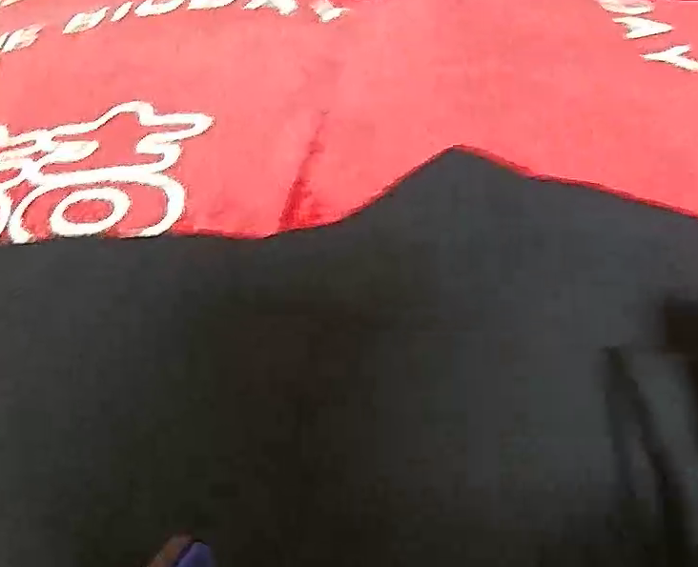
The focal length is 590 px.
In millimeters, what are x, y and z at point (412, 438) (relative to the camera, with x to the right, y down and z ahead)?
(16, 39, 145)

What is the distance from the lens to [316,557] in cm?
13.2

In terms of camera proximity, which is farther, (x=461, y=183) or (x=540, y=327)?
(x=461, y=183)

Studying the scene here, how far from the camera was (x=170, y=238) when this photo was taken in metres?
0.189

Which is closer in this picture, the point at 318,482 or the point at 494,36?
the point at 318,482

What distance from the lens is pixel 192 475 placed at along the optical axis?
148mm

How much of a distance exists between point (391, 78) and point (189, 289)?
17.3 cm

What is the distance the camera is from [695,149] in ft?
0.732

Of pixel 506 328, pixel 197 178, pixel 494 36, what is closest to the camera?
pixel 506 328

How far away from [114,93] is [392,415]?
0.236m

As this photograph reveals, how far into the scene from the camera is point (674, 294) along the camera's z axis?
0.500ft

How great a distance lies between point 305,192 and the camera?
25.3 cm

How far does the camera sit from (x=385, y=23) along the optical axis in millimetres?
351

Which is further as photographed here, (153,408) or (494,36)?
(494,36)

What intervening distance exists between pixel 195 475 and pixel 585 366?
4.29 inches

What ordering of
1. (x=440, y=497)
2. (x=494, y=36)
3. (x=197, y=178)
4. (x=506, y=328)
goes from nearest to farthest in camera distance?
(x=440, y=497)
(x=506, y=328)
(x=197, y=178)
(x=494, y=36)

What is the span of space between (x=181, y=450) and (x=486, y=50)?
9.69 inches

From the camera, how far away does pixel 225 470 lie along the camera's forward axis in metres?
0.147

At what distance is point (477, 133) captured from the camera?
9.53 inches

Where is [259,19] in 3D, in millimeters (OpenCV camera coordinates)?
(-61, -166, 344)

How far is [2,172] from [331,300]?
0.637 feet

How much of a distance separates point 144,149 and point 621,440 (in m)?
0.231

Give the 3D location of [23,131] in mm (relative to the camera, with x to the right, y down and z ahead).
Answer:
(-171, -83, 267)
